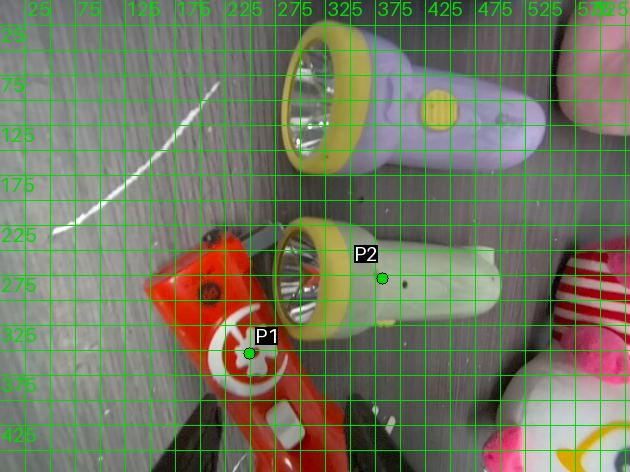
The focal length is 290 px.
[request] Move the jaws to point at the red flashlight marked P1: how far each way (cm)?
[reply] 1.4 left / 1.4 up
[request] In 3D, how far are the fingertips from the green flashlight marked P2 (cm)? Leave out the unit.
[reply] 5.1
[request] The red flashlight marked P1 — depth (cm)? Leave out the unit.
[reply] 9.6
